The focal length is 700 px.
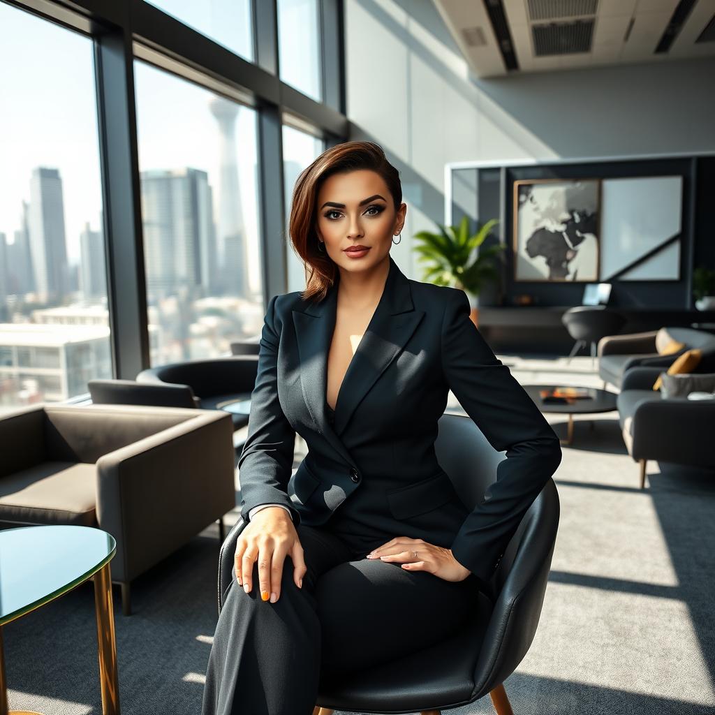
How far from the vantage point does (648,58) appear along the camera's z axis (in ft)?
29.3

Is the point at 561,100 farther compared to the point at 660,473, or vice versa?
the point at 561,100

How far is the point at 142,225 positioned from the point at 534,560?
4.17 m

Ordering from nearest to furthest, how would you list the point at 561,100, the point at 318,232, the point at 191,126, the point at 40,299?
the point at 318,232
the point at 40,299
the point at 191,126
the point at 561,100

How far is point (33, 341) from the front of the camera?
414 centimetres

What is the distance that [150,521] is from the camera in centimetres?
271

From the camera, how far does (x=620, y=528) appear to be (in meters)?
3.45

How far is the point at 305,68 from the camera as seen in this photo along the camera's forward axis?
8.48m

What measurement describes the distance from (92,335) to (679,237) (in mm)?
7784

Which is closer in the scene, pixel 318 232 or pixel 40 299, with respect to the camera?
pixel 318 232

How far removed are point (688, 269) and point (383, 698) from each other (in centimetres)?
933

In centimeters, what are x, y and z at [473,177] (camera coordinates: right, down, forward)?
(164, -255, 989)

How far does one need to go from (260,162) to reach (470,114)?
3.84 m

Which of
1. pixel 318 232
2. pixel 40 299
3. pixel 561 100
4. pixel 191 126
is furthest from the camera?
pixel 561 100

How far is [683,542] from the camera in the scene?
3.24 m

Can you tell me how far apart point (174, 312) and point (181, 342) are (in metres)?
0.27

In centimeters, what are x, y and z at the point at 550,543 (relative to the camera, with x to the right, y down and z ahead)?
(38, 37, 138)

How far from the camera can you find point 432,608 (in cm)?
137

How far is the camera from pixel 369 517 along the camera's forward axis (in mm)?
1489

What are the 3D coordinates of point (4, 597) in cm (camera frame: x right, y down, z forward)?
(-85, 58, 167)

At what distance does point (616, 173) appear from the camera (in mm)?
9445

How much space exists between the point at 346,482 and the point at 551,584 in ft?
5.61

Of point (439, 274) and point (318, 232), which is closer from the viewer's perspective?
point (318, 232)
